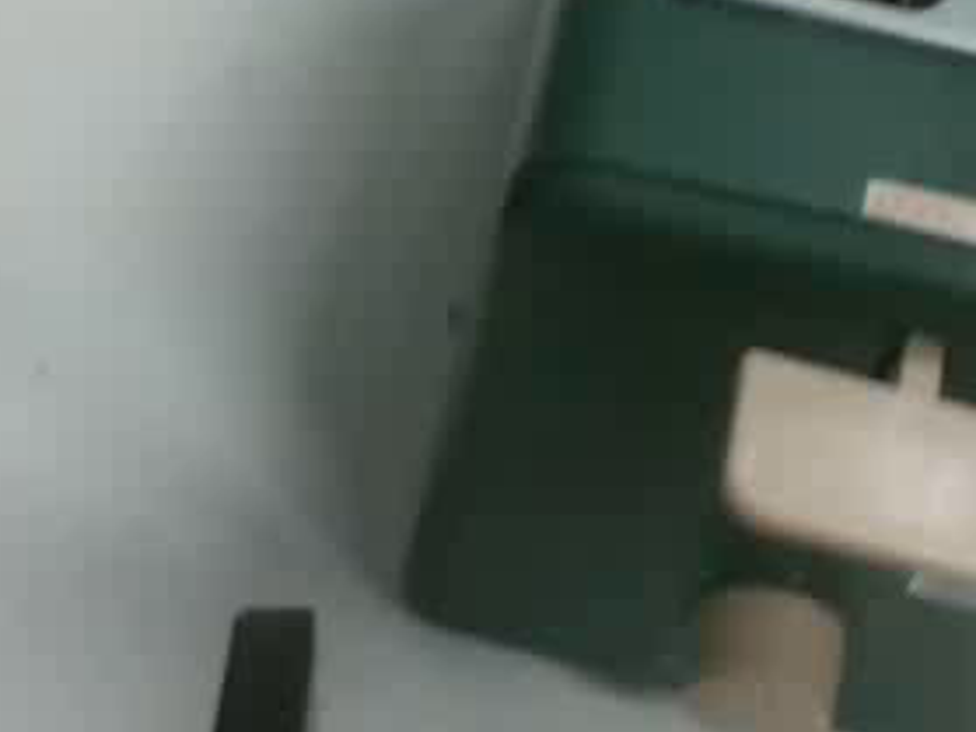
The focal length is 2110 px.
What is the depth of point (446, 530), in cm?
39.2
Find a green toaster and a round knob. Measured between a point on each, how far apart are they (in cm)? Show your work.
Green toaster: pixel (949, 260), depth: about 29.7 cm
Round knob: pixel (771, 660), depth: about 36.8 cm
Difference in the image plane: about 7.0 cm
Depth difference = 36.8 - 29.7 = 7.1 cm
Straight-line distance = sqrt(difference in the image plane^2 + depth difference^2) = sqrt(7.0^2 + 7.1^2) = 10.0 cm
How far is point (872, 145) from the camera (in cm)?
30.6
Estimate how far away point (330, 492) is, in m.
0.453
